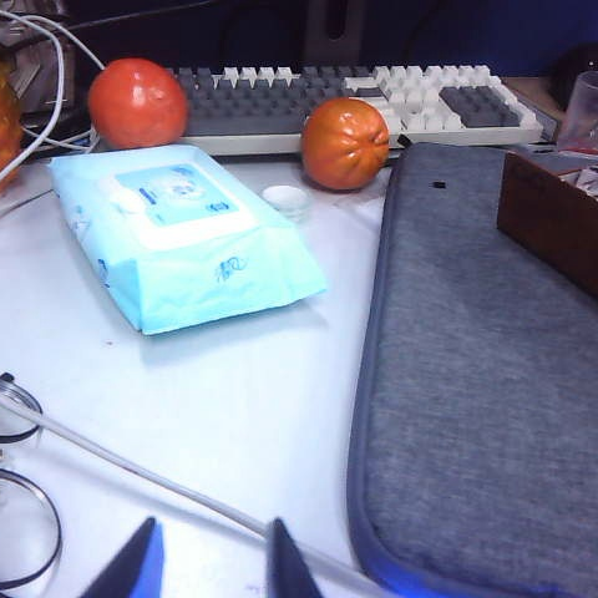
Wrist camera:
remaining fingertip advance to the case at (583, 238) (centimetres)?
24.3 centimetres from the fingertips.
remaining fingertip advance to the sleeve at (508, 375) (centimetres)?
16.7 centimetres from the fingertips.
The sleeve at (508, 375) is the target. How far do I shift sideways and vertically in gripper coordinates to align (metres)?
Shift 0.127 metres right and 0.091 metres down.
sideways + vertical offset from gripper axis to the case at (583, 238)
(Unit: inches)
Move the gripper 7.4 inches right and 1.9 inches down.
